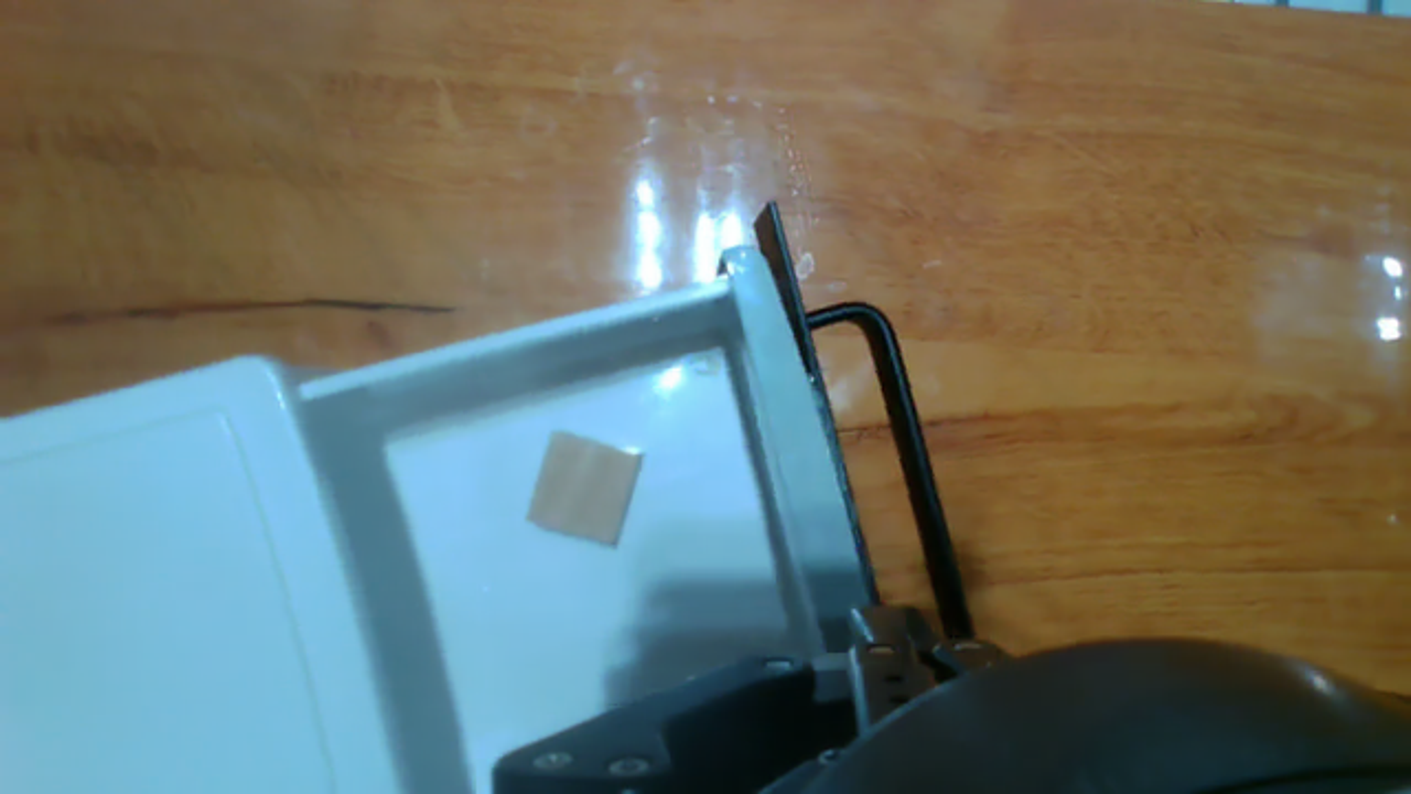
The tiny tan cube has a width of 3 centimetres.
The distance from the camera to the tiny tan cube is 32 centimetres.
